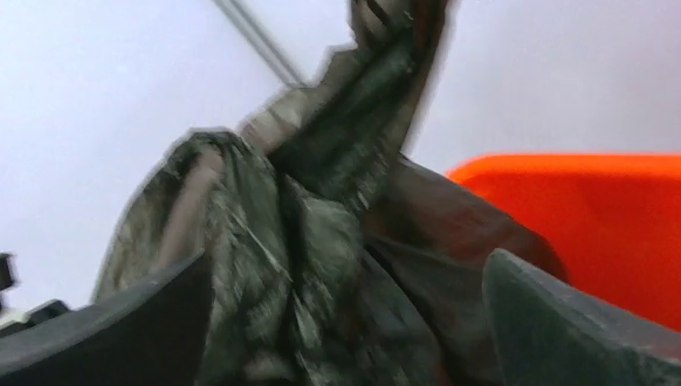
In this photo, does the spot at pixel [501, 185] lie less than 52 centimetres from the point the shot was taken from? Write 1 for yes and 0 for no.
1

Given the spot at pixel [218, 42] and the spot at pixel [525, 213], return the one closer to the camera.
The spot at pixel [525, 213]

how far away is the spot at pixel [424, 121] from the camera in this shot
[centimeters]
84.3 centimetres

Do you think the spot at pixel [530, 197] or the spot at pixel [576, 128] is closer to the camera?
The spot at pixel [530, 197]

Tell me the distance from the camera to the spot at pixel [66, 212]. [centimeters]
73.9 centimetres

